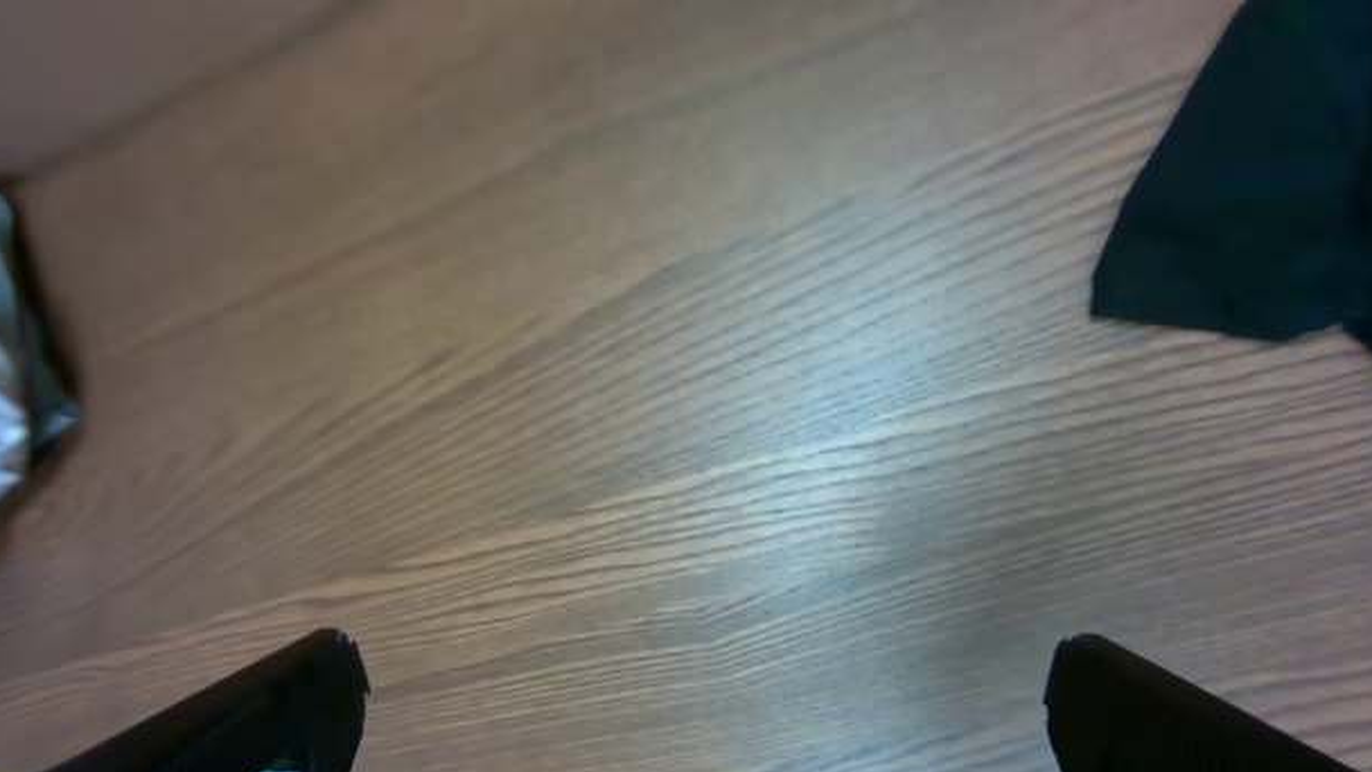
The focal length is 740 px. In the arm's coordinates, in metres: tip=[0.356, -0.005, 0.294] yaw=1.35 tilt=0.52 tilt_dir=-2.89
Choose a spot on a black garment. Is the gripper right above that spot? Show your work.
Black garment: at (1269, 247)
Where the gripper would land: (852, 486)
Gap right in the picture ≈ 0.190 m
Gap up in the picture ≈ 0.116 m
Picture right, in the arm's axes = (cos(yaw), sin(yaw)) = (cos(1.35), sin(1.35)) = (0.219, 0.976)
Picture up, in the arm's axes = (-sin(yaw), cos(yaw)) = (-0.976, 0.219)
Move = gap right * picture right + gap up * picture up = 0.190 * (0.219, 0.976) + 0.116 * (-0.976, 0.219) = (-0.072, 0.211) m
Target = tip + move = (0.356, -0.005) + (-0.072, 0.211) = (0.284, 0.206) m
Length of the move = sqrt((-0.072)^2 + 0.211^2) = 0.223 m
Lined up (within 0.02 m)? 0.223 >= 0.02, so no
